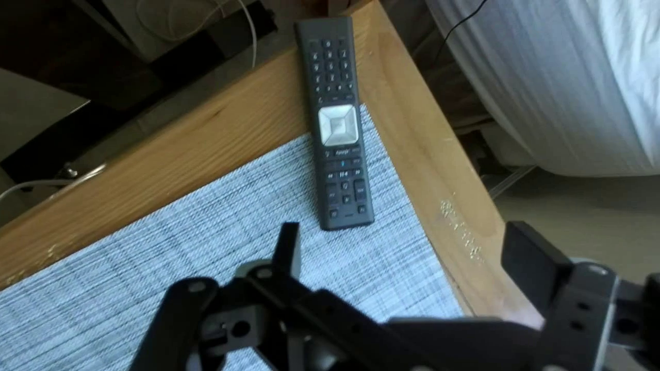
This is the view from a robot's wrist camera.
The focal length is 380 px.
From the camera, how far is pixel 177,335?
[1] 18.4 centimeters
[2] 8.9 centimeters
[3] 4.3 centimeters

[2] 8.9 centimeters

How far back from the lens is pixel 380,114?
[1] 75.2 centimeters
[2] 18.6 centimeters
[3] 37.4 centimeters

[3] 37.4 centimeters

Is pixel 82,256 less than 40 centimeters away from where the picture was taken?
[1] Yes
[2] No

[1] Yes

Say the depth of pixel 366,300.
[1] 27.5 centimeters
[2] 38.9 centimeters
[3] 55.0 centimeters

[2] 38.9 centimeters

